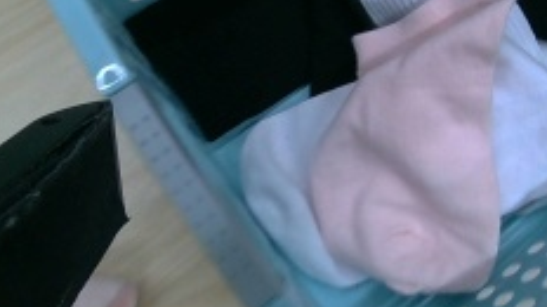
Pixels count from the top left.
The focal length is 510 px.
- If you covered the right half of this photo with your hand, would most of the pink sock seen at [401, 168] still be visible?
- no
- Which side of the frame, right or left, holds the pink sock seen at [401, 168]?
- right
